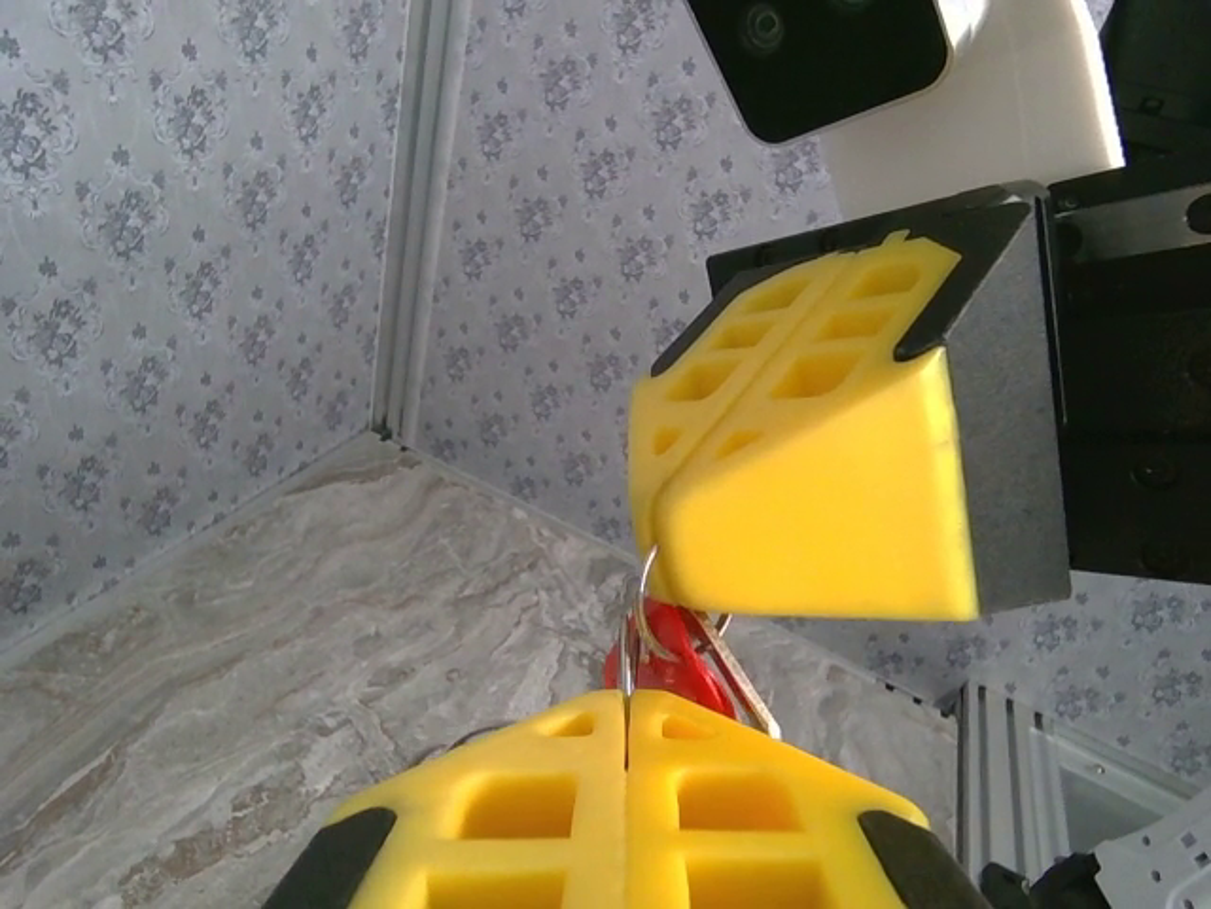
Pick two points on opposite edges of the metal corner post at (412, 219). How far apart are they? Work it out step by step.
Actual span: about 5.4 cm
Endpoints: (390, 217), (443, 224)
Span in pixels = sqrt((443 - 390)^2 + (224 - 217)^2) = 53 px
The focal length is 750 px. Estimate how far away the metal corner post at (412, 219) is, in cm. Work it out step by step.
Distance = focal length * actual span / span in pixels = 750 * 5.4 / 53 = 76.4 cm
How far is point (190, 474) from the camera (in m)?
0.669
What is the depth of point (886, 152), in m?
0.145
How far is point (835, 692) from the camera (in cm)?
72.7
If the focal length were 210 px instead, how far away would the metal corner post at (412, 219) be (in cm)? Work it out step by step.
Distance = focal length * actual span / span in pixels = 210 * 5.4 / 53 = 21.4 cm
